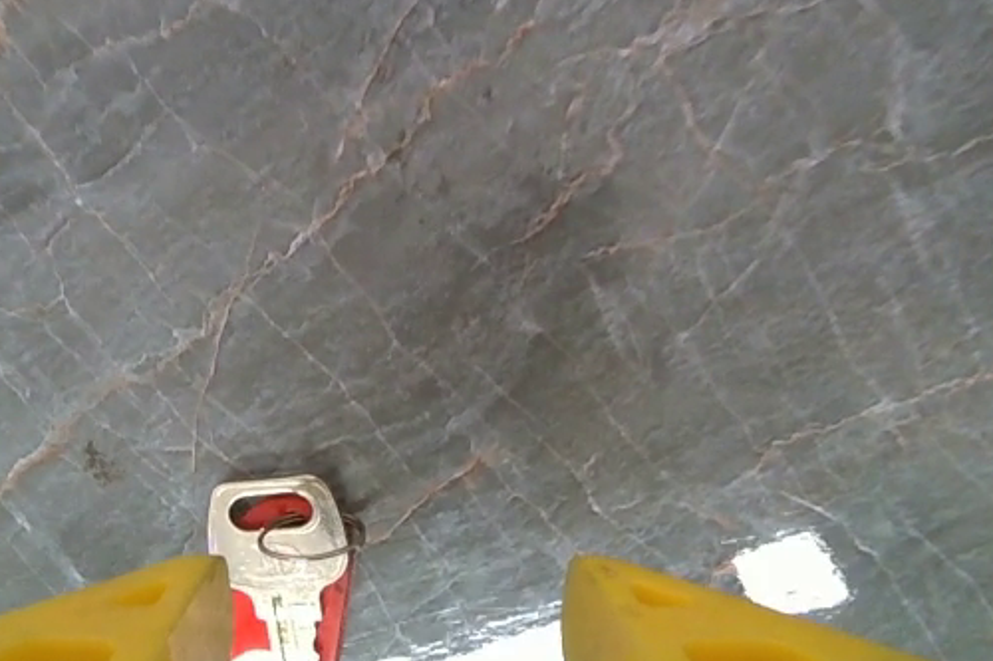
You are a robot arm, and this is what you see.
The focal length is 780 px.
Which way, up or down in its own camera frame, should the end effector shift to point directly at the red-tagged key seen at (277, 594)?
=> down
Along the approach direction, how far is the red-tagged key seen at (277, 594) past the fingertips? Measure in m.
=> 0.029
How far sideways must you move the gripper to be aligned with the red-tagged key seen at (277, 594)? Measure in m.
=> 0.021 left
